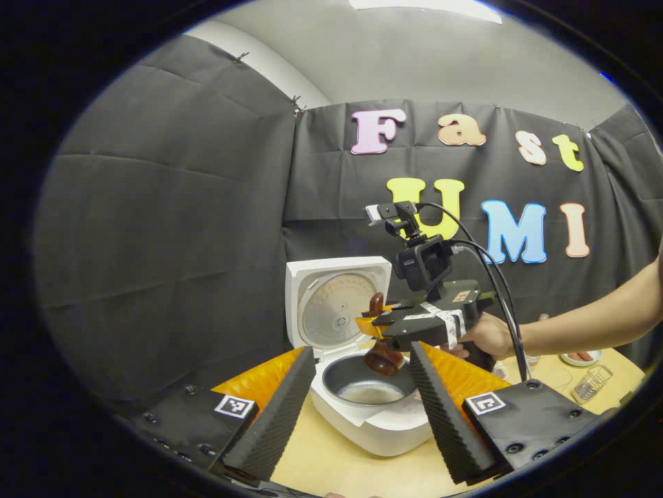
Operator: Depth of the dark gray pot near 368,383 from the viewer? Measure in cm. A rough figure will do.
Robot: 47
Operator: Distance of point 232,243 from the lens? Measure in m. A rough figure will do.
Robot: 0.81
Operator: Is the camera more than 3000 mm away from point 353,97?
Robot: No
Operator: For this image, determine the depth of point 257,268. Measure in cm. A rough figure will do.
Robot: 92
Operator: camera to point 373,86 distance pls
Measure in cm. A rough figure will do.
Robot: 181
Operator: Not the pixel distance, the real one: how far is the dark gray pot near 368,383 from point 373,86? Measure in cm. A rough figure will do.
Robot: 285
